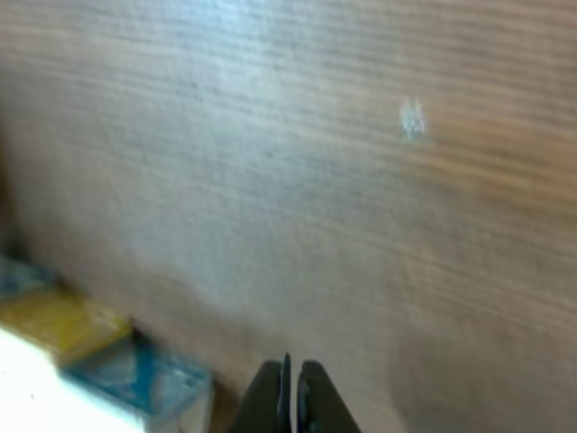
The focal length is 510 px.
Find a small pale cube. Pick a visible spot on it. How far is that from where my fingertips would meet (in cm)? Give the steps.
Where the fingertips would meet: at (291, 384), depth ≈ 9.5 cm
Small pale cube: at (132, 418), depth ≈ 11.5 cm
Forward = object depth - fingertip depth = 11.5 - 9.5 = 2.0 cm
Right of the fingertips ≈ -3.6 cm
Down from the fingertips ≈ 1.5 cm
Distance = sqrt(forward^2 + right^2 + down^2) = sqrt(2.0^2 + (-3.6)^2 + 1.5^2) = 4.4 cm
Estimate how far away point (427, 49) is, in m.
0.109
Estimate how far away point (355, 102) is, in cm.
11.6
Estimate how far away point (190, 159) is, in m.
0.135
